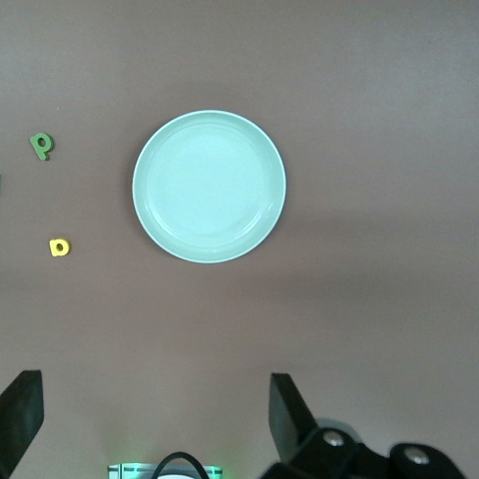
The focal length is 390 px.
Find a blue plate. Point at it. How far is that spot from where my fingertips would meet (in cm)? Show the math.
Where the fingertips would meet: at (159, 381), depth ≈ 16.4 cm
Blue plate: at (210, 184), depth ≈ 51.7 cm
Ahead = object depth - fingertip depth = 51.7 - 16.4 = 35.3 cm
Right of the fingertips ≈ 4.4 cm
Down from the fingertips ≈ -13.6 cm
Total distance = √(ahead² + right² + down²) = √(35.3² + 4.4² + (-13.6)²) = 38.1 cm
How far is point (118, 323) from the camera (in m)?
0.582
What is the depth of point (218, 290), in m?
0.567
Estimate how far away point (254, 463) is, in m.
0.663
